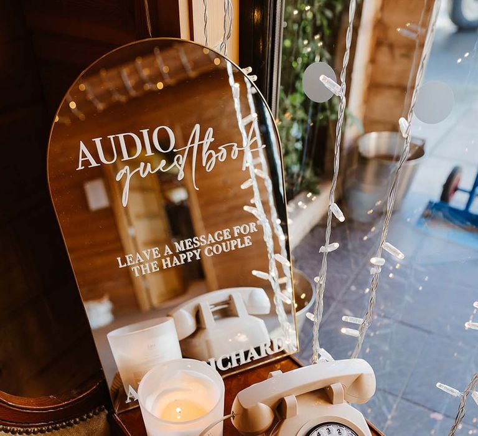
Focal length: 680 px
1. Determine whether the arched mirror sign at x=172, y=210 is wider than 72 cm. (Y/N)
N.
2. Determine whether the glass candle jar at x=182, y=398 is wider than 30 cm. (Y/N)
N.
3. What does the stainless steel bucket at x=379, y=173 measure lengthwise?
~33.1 cm.
4. Which is closer: the arched mirror sign at x=172, y=210, the stainless steel bucket at x=379, y=173?
The arched mirror sign.
